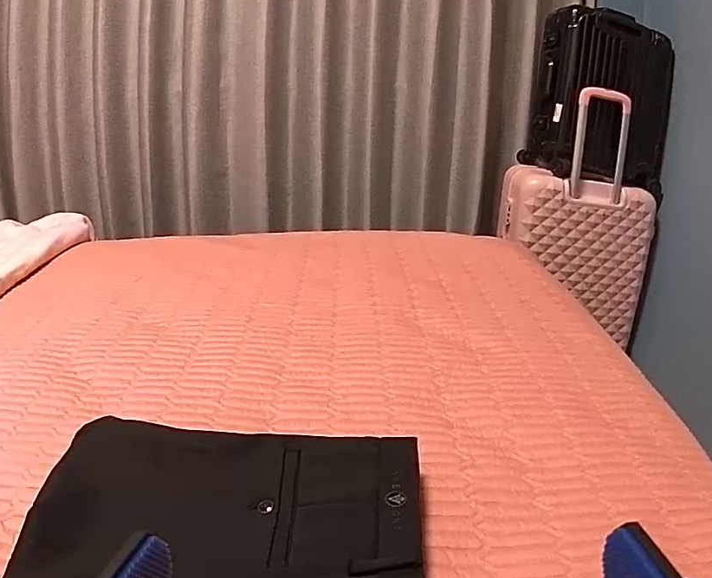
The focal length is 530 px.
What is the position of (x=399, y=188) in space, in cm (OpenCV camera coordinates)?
(13.2, -31.5, 163.2)

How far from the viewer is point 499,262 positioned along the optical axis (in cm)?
105.7

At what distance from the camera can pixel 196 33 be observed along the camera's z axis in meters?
1.394

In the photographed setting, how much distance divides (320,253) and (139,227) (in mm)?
850

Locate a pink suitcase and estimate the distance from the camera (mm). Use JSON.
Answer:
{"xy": [575, 243], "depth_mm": 1322}

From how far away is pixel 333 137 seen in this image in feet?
5.173

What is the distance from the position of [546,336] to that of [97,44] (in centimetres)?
154.9

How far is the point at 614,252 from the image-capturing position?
132.2 centimetres

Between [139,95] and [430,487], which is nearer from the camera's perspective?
[430,487]

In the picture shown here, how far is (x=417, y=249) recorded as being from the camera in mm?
1132

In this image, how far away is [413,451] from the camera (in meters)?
0.437

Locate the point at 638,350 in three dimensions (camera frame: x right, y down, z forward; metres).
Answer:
(0.830, 0.156, 1.405)

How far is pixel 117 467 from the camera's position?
419mm

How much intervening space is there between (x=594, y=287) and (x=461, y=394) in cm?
92.9

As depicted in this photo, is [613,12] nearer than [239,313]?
No

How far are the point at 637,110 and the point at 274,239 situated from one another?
99.6 cm

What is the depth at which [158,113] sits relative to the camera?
1.536 metres

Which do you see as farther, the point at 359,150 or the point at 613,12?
the point at 359,150
